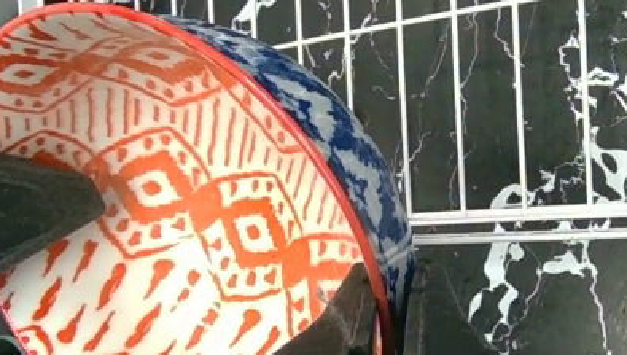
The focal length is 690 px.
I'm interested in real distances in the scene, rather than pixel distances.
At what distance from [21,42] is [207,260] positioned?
0.230ft

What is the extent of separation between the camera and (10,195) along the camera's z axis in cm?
17.6

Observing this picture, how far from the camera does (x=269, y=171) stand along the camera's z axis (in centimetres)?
17.5

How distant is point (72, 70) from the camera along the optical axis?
164 mm

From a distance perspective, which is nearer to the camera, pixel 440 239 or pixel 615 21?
pixel 615 21

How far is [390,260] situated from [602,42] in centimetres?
20.8

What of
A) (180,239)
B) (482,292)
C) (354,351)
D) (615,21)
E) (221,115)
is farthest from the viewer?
(482,292)

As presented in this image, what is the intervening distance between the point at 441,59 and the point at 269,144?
0.598 feet

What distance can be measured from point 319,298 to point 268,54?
67mm

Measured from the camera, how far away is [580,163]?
290 millimetres

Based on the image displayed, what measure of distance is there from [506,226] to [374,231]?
207 mm

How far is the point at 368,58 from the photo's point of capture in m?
0.35

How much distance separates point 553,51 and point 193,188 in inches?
7.29

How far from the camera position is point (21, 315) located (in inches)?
7.41

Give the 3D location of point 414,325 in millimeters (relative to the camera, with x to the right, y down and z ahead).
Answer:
(16, 22, 103)

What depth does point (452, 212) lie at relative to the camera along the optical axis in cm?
32.8

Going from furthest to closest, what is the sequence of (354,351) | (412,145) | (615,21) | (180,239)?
(412,145) > (615,21) > (180,239) > (354,351)

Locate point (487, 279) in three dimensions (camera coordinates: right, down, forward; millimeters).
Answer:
(83, 48, 318)

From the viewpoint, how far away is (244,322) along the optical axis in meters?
0.19

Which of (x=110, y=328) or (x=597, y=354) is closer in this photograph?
(x=110, y=328)

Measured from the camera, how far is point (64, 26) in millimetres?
144

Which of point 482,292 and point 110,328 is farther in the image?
point 482,292

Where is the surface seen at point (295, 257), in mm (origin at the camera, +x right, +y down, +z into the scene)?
(-4, 20, 178)
